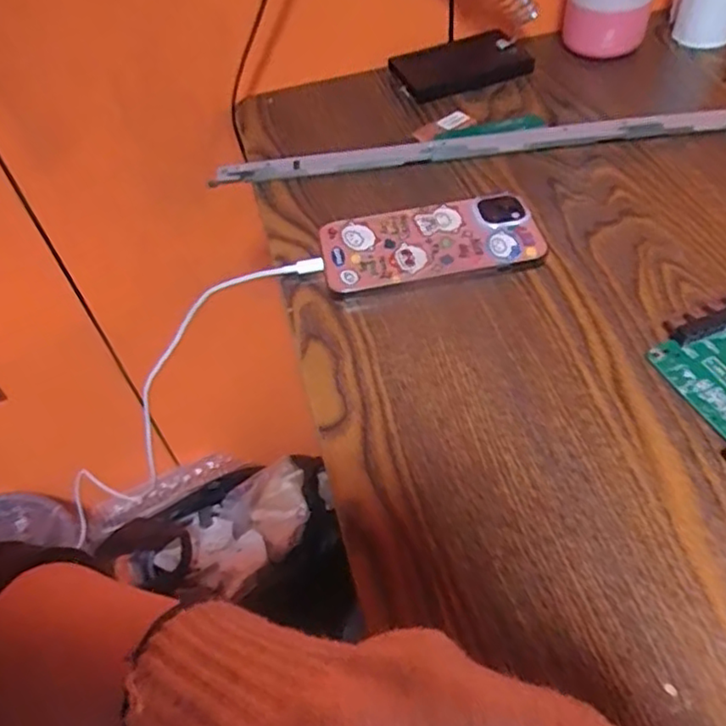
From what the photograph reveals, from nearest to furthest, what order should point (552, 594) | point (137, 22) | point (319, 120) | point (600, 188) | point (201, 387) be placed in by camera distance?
point (552, 594), point (600, 188), point (137, 22), point (319, 120), point (201, 387)

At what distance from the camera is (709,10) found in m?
0.530

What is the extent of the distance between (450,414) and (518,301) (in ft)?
0.301

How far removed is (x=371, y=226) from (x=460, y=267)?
7.0 centimetres

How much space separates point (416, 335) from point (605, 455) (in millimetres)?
128

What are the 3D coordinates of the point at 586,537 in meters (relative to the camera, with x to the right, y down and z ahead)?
(0.106, 0.082, 0.303)

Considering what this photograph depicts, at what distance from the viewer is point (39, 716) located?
23.0 centimetres

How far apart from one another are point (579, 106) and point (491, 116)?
9.0 centimetres

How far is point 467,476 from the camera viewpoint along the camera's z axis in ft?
1.079

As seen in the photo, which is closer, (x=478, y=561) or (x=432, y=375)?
(x=478, y=561)

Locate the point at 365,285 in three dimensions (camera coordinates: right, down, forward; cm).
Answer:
(0.1, -5.0, 41.0)

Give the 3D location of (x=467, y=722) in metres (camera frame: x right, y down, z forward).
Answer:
(0.021, 0.071, 0.127)

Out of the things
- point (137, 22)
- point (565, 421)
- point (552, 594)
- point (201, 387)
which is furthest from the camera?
point (201, 387)

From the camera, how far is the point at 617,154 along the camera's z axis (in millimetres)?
478

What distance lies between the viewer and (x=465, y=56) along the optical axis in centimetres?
55.5

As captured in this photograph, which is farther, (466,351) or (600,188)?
(600,188)

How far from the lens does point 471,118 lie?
1.687 feet

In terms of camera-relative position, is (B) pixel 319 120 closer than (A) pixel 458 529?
No

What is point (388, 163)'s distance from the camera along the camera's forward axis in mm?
489

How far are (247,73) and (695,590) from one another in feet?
1.621

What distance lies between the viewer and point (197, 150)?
64.5 cm

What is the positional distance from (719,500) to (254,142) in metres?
0.421

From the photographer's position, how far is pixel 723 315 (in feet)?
1.196
